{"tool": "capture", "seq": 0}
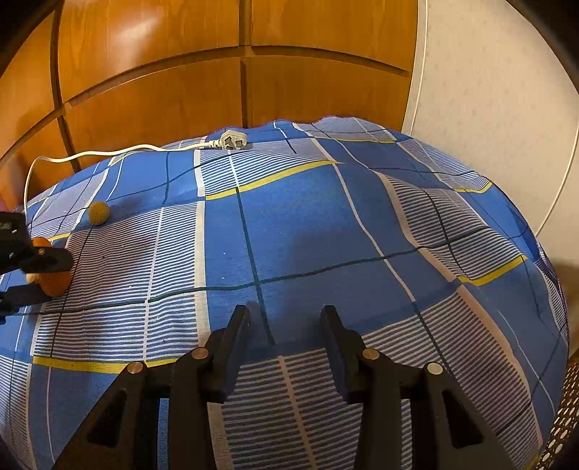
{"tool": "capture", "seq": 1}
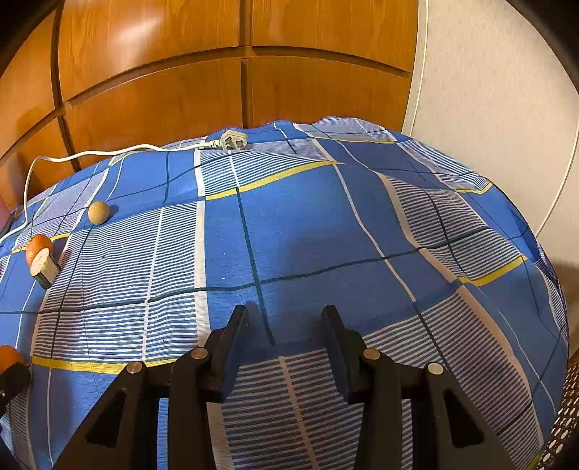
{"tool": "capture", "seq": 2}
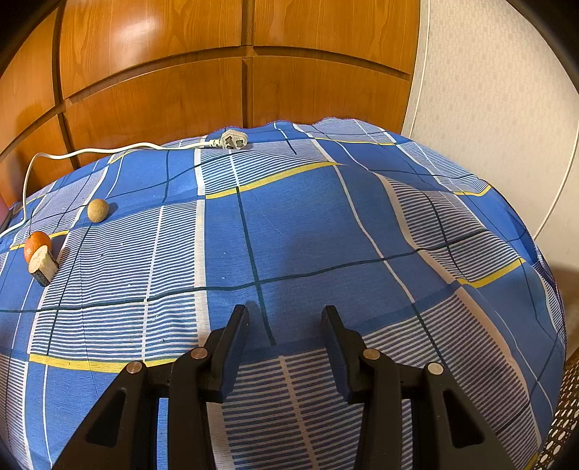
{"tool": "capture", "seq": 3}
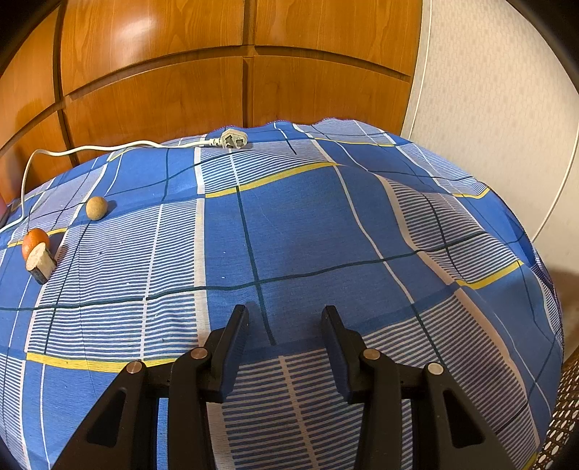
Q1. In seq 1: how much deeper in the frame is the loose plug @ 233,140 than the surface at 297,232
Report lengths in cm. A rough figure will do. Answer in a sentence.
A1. The loose plug @ 233,140 sits 9 cm further back.

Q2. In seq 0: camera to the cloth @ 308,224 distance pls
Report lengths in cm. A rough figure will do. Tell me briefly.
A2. Roughly 17 cm.

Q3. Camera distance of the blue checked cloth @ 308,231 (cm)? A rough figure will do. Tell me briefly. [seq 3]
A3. Somewhere near 17 cm.

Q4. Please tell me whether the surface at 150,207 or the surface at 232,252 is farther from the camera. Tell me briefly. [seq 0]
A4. Farther: the surface at 150,207

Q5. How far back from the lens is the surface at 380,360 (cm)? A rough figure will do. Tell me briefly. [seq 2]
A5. 7 cm or so.

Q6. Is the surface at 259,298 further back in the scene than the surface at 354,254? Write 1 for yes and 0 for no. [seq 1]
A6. 0

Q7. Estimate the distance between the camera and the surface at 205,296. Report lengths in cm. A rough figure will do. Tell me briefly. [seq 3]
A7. 12 cm, roughly.

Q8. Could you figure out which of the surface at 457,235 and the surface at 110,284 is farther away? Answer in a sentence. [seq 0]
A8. The surface at 457,235 is further.

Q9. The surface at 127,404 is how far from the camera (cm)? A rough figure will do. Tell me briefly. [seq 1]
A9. 4 cm.

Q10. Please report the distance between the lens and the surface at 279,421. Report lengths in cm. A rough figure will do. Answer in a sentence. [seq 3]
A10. The camera is 8 cm from the surface at 279,421.

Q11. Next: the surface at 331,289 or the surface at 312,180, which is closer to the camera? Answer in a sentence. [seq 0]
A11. The surface at 331,289 is closest.

